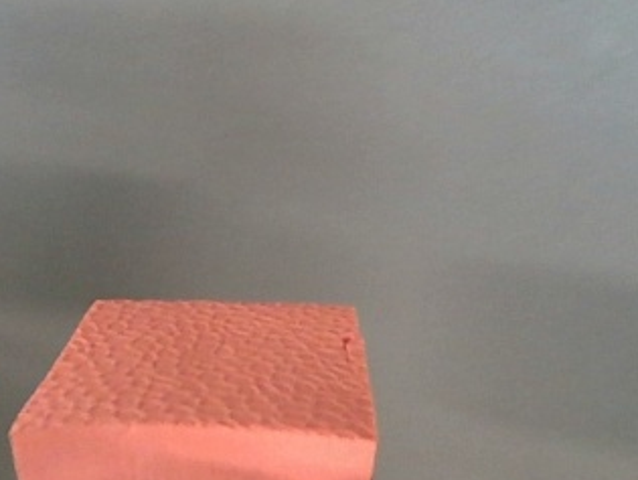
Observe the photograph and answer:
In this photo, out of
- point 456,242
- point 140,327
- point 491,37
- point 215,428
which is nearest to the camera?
point 215,428

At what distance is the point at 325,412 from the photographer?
0.13 metres

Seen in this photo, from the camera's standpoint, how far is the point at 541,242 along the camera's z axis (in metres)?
0.33

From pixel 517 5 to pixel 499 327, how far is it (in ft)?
0.43

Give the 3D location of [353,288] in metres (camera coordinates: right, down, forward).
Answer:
(0.014, 0.021, 0.340)

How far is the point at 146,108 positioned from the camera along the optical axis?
326 mm

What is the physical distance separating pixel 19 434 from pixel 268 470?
0.130 feet

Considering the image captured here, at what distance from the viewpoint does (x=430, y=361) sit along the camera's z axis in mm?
347

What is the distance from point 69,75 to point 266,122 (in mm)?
86

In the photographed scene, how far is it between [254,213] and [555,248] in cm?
12.5

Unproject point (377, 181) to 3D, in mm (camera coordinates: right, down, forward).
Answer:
(24, -24, 327)

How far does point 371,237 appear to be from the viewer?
0.33 metres

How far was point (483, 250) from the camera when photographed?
33.1cm

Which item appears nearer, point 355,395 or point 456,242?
point 355,395

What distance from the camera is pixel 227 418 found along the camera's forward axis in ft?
0.41

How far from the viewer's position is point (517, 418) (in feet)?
1.15

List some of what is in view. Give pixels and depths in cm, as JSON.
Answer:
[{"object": "orange block", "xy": [199, 478], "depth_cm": 12.3}]

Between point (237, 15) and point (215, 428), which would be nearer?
point (215, 428)
